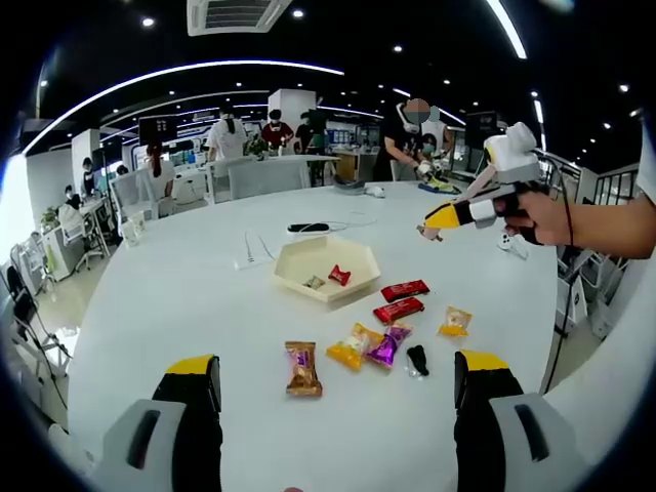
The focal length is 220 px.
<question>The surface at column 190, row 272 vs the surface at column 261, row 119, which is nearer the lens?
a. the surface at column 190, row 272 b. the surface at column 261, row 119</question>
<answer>a.</answer>
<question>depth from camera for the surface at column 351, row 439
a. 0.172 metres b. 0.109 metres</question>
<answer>a.</answer>
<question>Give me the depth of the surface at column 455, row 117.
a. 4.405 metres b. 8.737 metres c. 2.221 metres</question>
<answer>a.</answer>
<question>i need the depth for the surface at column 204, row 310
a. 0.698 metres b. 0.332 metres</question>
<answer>b.</answer>
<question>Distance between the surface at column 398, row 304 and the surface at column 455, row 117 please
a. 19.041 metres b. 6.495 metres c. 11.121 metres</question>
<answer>b.</answer>
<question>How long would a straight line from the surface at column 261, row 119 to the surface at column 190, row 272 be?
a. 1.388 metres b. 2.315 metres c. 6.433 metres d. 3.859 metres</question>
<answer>c.</answer>
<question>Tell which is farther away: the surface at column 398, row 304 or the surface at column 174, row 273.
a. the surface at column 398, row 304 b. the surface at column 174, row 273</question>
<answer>b.</answer>
